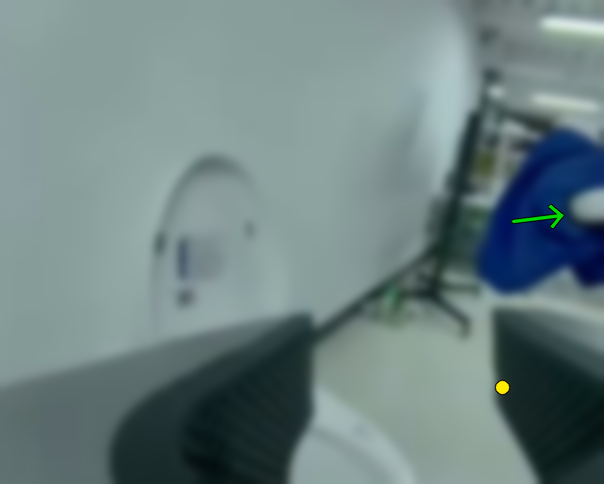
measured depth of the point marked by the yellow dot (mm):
74
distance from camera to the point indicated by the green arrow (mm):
200
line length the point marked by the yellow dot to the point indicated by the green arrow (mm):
192
